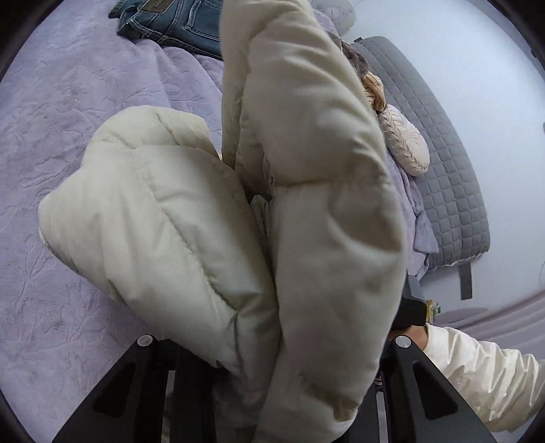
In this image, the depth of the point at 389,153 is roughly 76 centimeters.
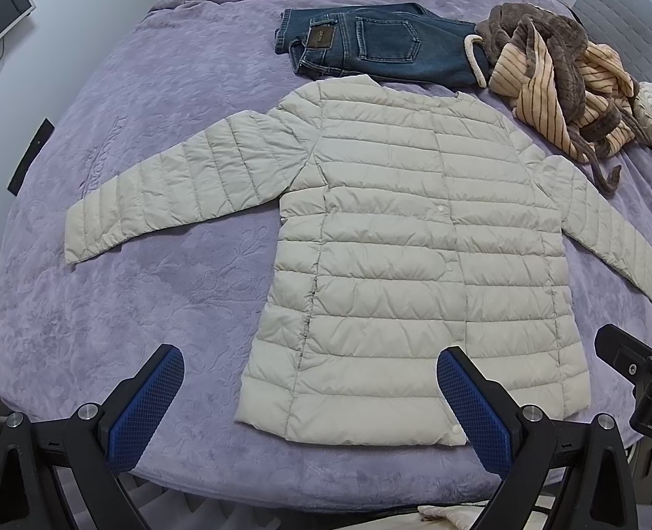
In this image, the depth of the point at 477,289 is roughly 33 centimeters.
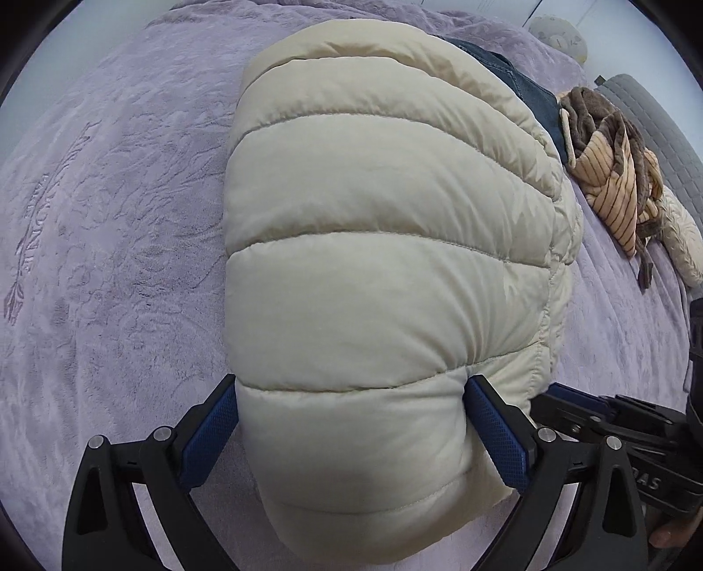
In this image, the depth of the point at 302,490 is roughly 8 centimeters.
